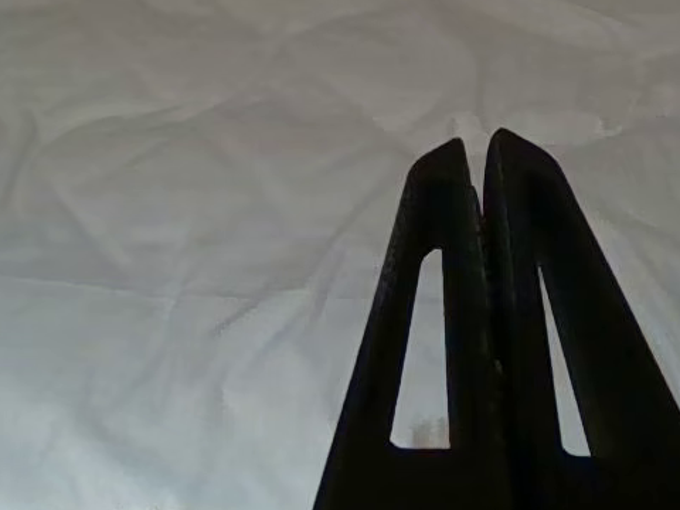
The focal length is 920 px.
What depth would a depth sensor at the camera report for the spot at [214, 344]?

21.5in.

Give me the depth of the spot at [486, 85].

27.5in.

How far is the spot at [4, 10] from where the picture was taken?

31.9in.

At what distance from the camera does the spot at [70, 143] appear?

26.8in.

